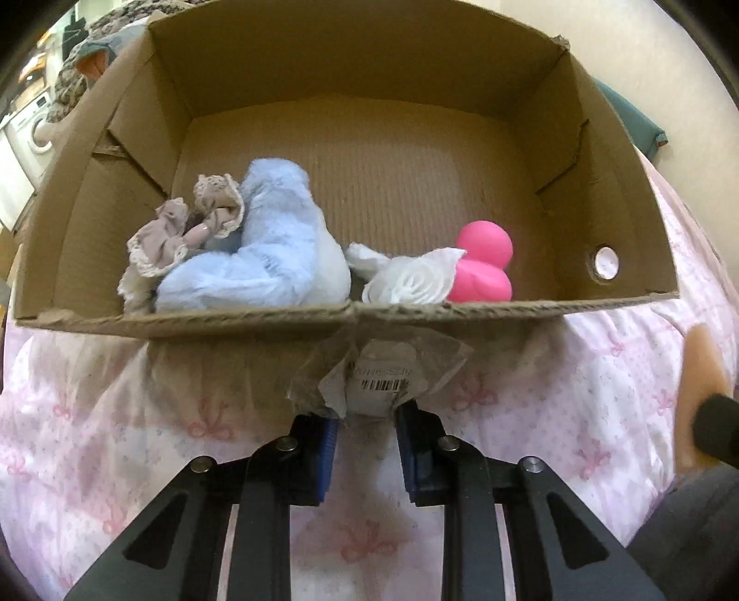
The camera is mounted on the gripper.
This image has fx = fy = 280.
What's the depth of the surface at x=580, y=383 in this frame?
Answer: around 13.4 cm
Check if the surface at x=521, y=487 is closer to camera than the surface at x=379, y=406. Reply YES or NO.
Answer: YES
How far from the surface at x=468, y=258 is the surface at x=586, y=358?
Answer: around 11.2 cm
Which is further off, the surface at x=586, y=358 or the surface at x=542, y=517?
Answer: the surface at x=586, y=358
Estimate the distance from the camera to the surface at x=468, y=258.
Answer: around 12.2 cm
